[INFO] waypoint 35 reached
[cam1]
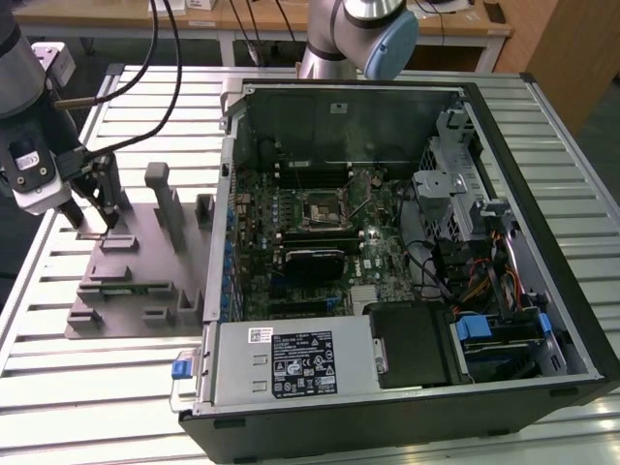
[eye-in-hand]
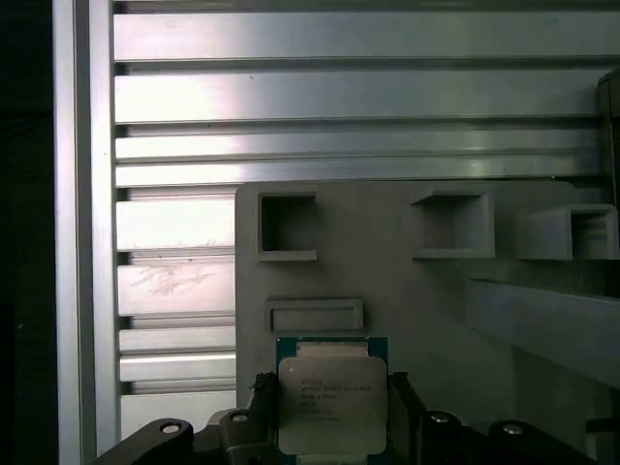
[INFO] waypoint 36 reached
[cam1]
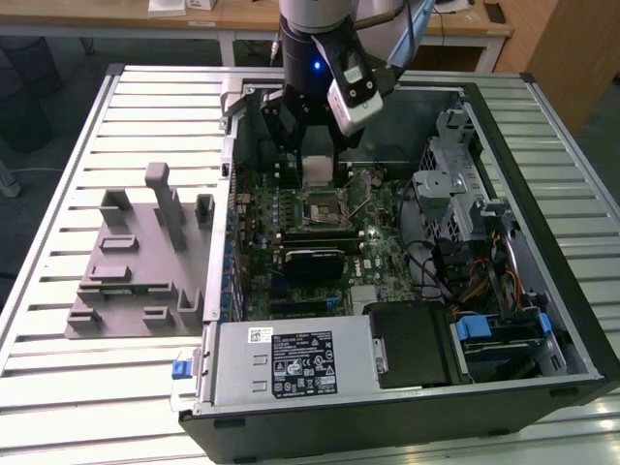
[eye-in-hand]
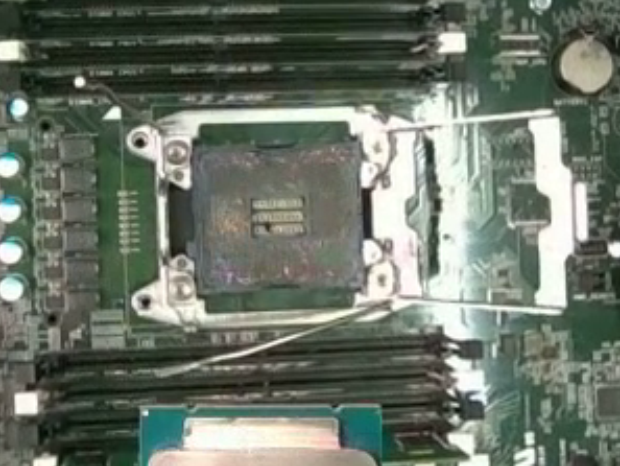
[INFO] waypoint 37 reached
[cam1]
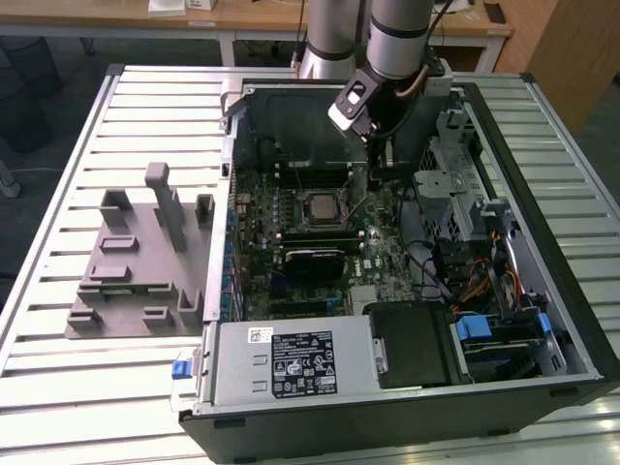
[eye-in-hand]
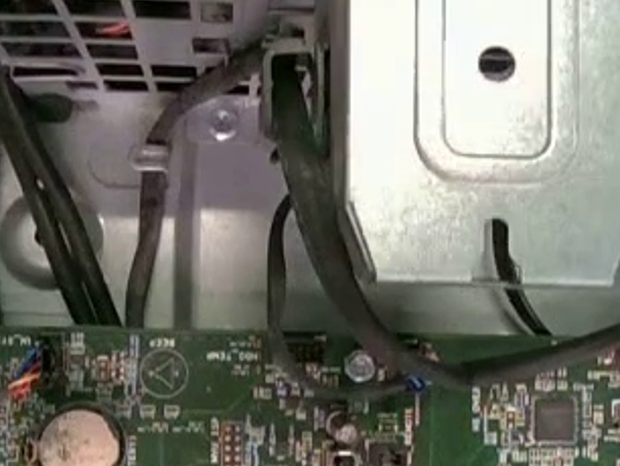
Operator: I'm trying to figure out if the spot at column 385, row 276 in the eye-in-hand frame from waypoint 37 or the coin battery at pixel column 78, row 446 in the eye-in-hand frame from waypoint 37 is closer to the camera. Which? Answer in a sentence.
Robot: The closer one is the spot at column 385, row 276 in the eye-in-hand frame from waypoint 37.
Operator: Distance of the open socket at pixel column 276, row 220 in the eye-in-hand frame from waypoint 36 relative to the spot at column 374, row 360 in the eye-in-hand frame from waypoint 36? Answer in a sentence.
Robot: It comes to 2.4 inches.
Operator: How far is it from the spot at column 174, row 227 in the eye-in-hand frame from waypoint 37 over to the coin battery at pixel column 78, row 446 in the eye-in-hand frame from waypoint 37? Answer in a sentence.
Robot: The distance is about 2.5 inches.
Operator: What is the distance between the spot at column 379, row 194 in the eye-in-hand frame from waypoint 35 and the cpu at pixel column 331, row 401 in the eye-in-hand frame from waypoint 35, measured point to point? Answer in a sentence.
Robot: The distance is about 5.2 inches.
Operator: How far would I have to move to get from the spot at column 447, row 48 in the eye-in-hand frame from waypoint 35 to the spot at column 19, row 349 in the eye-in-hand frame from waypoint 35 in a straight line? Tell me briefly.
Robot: Estimated: 49.6 inches.
